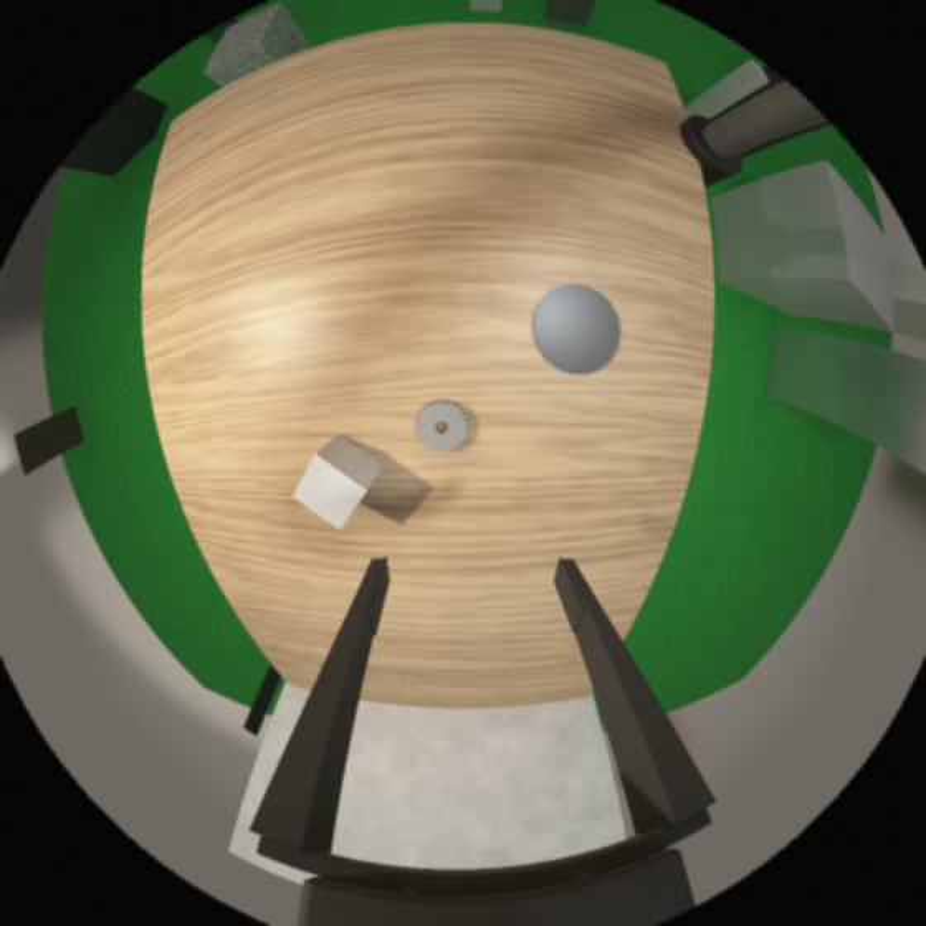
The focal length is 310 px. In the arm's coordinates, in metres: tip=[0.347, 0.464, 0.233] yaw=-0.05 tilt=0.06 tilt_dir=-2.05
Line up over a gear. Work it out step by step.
Gear: at (437, 435)
Spot straight below the gripper: (469, 447)
Offset right in the picture ≈ -0.031 m
Offset up in the picture ≈ 0.014 m
Picture right, in the arm's axes = (cos(yaw), sin(yaw)) = (cos(-0.05), sin(-0.05)) = (0.999, -0.050)
Picture up, in the arm's axes = (-sin(yaw), cos(yaw)) = (0.050, 0.999)
Move = offset right × picture right + offset up × picture up = -0.031 × (0.999, -0.050) + 0.014 × (0.050, 0.999) = (-0.030, 0.016) m
Target = tip + move = (0.347, 0.464) + (-0.030, 0.016) = (0.317, 0.480) m
Distance to move = √((-0.030)² + 0.016²) = 0.034 m
Lined up before moving (within 0.02 m)? 0.034 ≥ 0.02, so no
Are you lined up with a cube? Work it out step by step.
Cube: at (336, 480)
Spot straight below the gripper: (469, 447)
Offset right in the picture ≈ -0.116 m
Offset up in the picture ≈ -0.013 m
Picture right, in the arm's axes = (cos(yaw), sin(yaw)) = (cos(-0.05), sin(-0.05)) = (0.999, -0.050)
Picture up, in the arm's axes = (-sin(yaw), cos(yaw)) = (0.050, 0.999)
Move = offset right × picture right + offset up × picture up = -0.116 × (0.999, -0.050) + (-0.013) × (0.050, 0.999) = (-0.117, -0.007) m
Target = tip + move = (0.347, 0.464) + (-0.117, -0.007) = (0.230, 0.457) m
Distance to move = √((-0.117)² + (-0.007)²) = 0.117 m
Lined up (within 0.02 m)? 0.117 ≥ 0.02, so no
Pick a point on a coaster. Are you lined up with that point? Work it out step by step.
Coaster: at (576, 329)
Spot straight below the gripper: (469, 447)
Offset right in the picture ≈ 0.092 m
Offset up in the picture ≈ 0.119 m
Picture right, in the arm's axes = (cos(yaw), sin(yaw)) = (cos(-0.05), sin(-0.05)) = (0.999, -0.050)
Picture up, in the arm's axes = (-sin(yaw), cos(yaw)) = (0.050, 0.999)
Move = offset right × picture right + offset up × picture up = 0.092 × (0.999, -0.050) + 0.119 × (0.050, 0.999) = (0.098, 0.114) m
Target = tip + move = (0.347, 0.464) + (0.098, 0.114) = (0.445, 0.578) m
Distance to move = √(0.098² + 0.114²) = 0.150 m
Lined up (within 0.02 m)? 0.150 ≥ 0.02, so no
